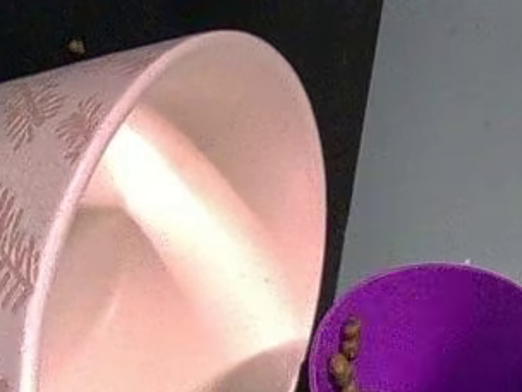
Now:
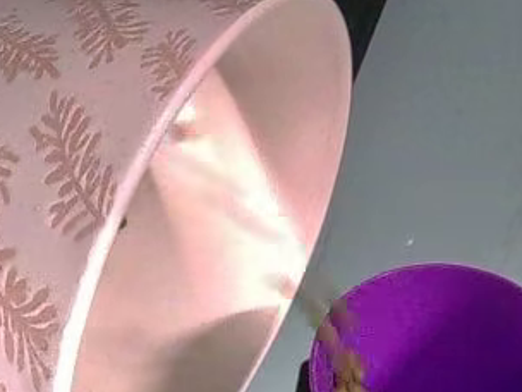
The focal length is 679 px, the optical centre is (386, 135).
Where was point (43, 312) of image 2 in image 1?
out of view
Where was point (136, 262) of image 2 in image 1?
[150, 330]
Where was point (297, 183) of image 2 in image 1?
[286, 221]
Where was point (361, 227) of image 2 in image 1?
[416, 257]
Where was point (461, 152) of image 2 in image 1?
[497, 160]
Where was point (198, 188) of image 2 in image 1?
[195, 247]
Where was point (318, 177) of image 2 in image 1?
[305, 212]
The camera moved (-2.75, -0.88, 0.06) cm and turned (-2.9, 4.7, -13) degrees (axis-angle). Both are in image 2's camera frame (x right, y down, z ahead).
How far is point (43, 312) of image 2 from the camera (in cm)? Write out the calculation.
Match in image 1: out of view, so can't triangulate
Estimated depth ≈ 11.2 cm
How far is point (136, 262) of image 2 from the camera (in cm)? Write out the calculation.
Match in image 1: (150, 330)
Lens distortion: small
With the camera's turn undone = (150, 330) rotated by (2.9, -4.7, 13) degrees = (54, 234)
Disparity in x = 54 - 136 = -82 px
Pixels from centre = 54 - 386 = -332 px
Depth = (focal length × move right - pixels from centre × move ahead) / disparity = (679 × (-2.75) - (-332) × 0.06) / (-82) = (-1867.25 - (-19.92)) / (-82) = -1847.33 / (-82) = 22.5 cm
